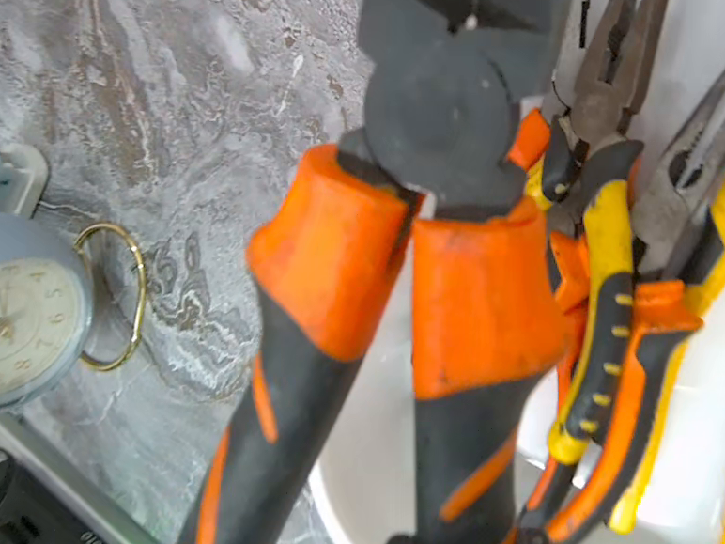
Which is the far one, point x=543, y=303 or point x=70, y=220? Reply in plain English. Point x=70, y=220 sits farther back.
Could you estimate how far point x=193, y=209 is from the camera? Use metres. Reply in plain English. Maybe 0.345 m.
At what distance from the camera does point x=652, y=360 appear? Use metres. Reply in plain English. It's roughly 0.191 m from the lens.
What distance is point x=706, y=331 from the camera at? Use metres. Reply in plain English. Around 0.215 m.
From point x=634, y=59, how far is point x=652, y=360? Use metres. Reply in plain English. Roughly 0.091 m.
